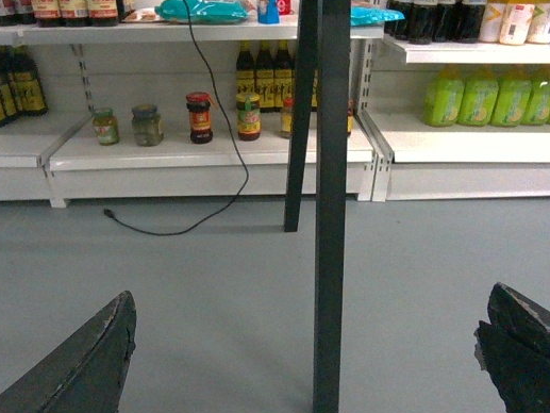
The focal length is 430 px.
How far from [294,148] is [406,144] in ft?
1.422

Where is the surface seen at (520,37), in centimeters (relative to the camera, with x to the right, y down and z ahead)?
(65.8, -45.2, 114.1)

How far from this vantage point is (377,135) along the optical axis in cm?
130.0

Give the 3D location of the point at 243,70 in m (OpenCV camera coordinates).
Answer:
(-0.102, -0.438, 1.372)

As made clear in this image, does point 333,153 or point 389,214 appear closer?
point 333,153

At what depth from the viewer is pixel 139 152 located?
117.3 centimetres

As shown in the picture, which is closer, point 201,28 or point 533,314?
point 533,314

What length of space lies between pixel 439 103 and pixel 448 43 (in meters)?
0.181

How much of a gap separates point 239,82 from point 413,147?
58.7cm

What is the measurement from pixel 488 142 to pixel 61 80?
1.365 m

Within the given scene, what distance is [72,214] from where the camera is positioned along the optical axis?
120.3 cm

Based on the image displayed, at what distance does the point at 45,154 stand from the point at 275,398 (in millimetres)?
904

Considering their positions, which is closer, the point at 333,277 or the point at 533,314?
the point at 533,314

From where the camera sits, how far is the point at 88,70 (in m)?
1.402

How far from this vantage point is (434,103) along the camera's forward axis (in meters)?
1.299

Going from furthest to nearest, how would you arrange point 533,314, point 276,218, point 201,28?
point 276,218 → point 201,28 → point 533,314

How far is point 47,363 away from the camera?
75mm

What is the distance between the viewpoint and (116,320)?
0.087 metres

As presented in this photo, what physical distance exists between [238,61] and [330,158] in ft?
3.100

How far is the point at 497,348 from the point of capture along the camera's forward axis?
93mm

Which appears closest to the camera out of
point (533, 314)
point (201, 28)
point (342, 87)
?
point (533, 314)

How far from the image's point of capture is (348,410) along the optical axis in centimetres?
68.8

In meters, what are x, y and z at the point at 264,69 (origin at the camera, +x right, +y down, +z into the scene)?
(-0.033, -0.440, 1.369)
